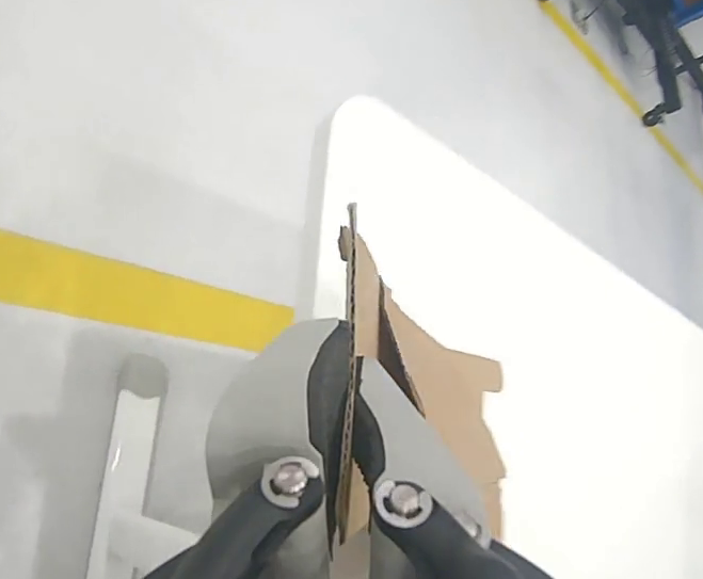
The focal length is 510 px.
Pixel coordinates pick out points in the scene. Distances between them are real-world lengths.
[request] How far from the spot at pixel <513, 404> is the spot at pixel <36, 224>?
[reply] around 70.6 centimetres
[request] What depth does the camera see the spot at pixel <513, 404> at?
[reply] around 30.5 centimetres
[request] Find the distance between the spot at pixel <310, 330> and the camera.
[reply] around 12.7 centimetres
